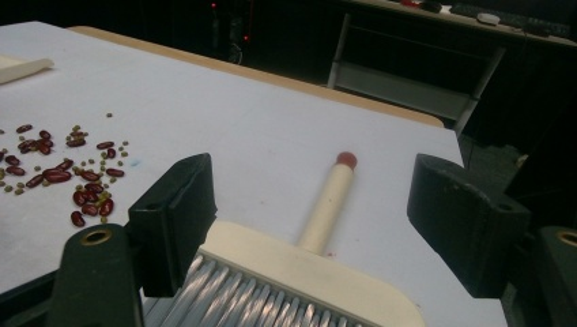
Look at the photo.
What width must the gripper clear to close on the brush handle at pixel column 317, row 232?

Approximately 2.2 cm.

